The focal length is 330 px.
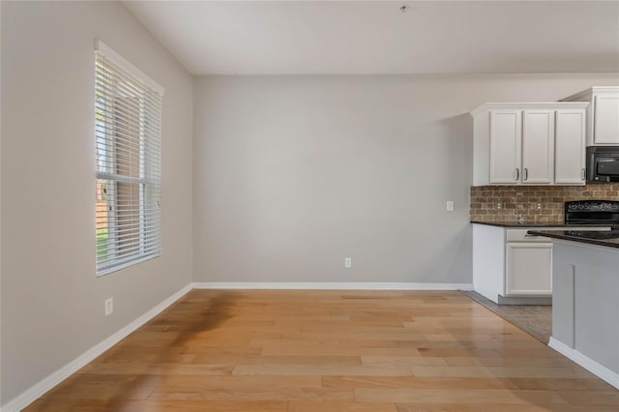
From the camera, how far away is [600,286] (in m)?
2.11

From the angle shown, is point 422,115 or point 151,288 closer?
point 151,288

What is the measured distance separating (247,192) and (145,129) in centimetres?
144

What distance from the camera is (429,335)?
2783mm

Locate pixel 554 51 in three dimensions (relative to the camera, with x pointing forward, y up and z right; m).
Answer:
(3.55, 1.66, 2.64)

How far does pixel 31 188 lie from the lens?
1844 mm

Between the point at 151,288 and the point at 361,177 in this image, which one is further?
the point at 361,177

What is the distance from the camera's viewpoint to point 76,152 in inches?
86.5

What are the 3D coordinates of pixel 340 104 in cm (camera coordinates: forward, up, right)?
(421, 129, 40)

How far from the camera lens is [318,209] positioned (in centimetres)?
424

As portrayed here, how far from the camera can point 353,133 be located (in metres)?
4.21

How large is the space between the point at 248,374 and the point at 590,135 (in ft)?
14.3

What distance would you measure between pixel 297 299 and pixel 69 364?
7.18 ft

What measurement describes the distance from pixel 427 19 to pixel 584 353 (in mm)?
2866

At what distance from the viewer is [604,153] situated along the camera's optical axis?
12.2 feet

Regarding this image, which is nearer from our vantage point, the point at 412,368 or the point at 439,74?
the point at 412,368

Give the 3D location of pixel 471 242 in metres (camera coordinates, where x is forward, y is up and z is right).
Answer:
(4.20, -0.46, 2.06)

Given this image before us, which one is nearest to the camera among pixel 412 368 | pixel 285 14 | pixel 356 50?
pixel 412 368

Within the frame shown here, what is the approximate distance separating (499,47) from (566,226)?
6.71 feet

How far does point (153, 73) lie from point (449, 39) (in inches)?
116

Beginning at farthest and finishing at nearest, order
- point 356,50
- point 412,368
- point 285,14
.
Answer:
1. point 356,50
2. point 285,14
3. point 412,368

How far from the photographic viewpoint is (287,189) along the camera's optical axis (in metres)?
4.24

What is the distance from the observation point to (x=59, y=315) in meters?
2.04
